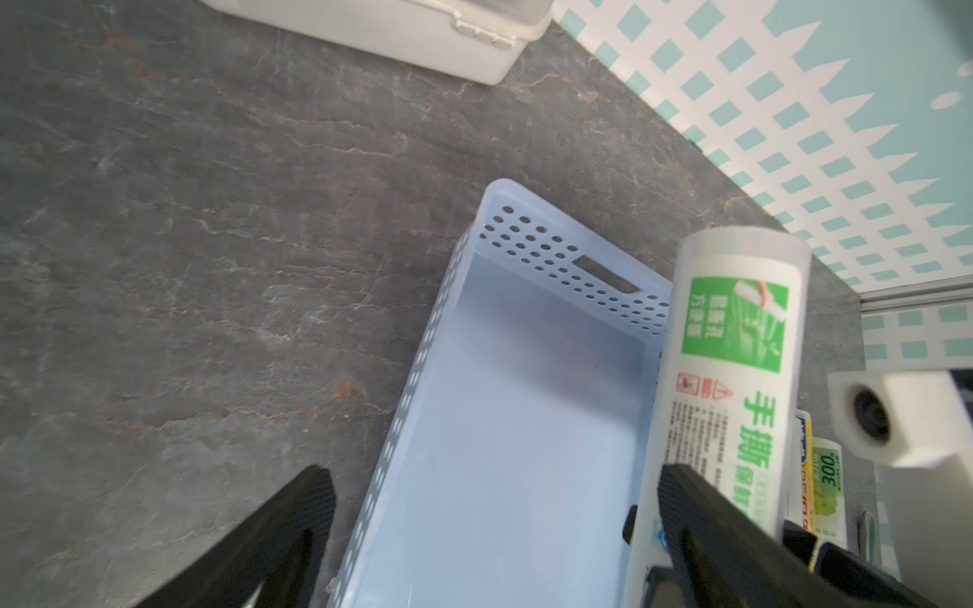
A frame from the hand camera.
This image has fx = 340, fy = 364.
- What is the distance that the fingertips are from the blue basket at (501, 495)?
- 19.8 cm
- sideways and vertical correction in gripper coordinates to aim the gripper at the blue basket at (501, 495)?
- 0.9 cm right, then 16.4 cm down
